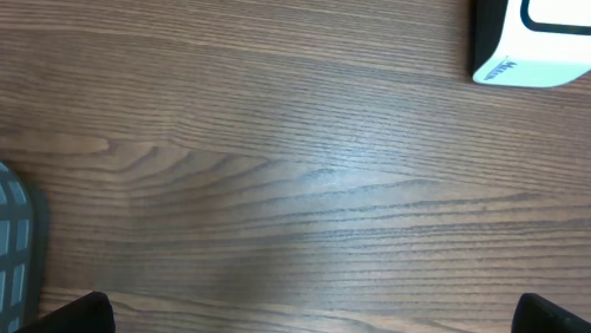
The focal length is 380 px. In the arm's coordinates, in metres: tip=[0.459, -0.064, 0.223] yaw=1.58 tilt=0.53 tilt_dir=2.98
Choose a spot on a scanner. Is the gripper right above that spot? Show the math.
Scanner: pixel (552, 19)
Spot straight below the gripper: (278, 236)
Offset right in the image ≈ 0.198 m
Offset up in the image ≈ 0.164 m
Image right, in the arm's axes = (cos(yaw), sin(yaw)) = (cos(1.58), sin(1.58)) = (-0.009, 1.000)
Image up, in the arm's axes = (-sin(yaw), cos(yaw)) = (-1.000, -0.009)
Move = offset right · image right + offset up · image up = 0.198 · (-0.009, 1.000) + 0.164 · (-1.000, -0.009) = (-0.166, 0.197) m
New position = tip + move = (0.459, -0.064) + (-0.166, 0.197) = (0.293, 0.133) m
Distance to move = √((-0.166)² + 0.197²) = 0.258 m
Lined up (within 0.02 m)? 0.258 ≥ 0.02, so no
